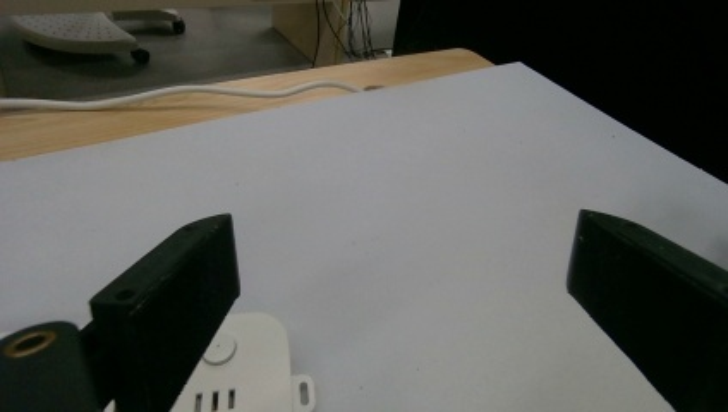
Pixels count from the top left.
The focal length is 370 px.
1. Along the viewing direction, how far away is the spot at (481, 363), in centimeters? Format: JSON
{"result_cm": 21.6}
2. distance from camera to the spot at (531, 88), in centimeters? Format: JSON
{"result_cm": 51.0}
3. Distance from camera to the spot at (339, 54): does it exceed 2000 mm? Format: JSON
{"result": false}
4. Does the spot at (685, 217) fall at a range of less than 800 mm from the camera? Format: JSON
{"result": true}
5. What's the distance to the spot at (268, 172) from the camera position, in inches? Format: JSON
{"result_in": 11.6}
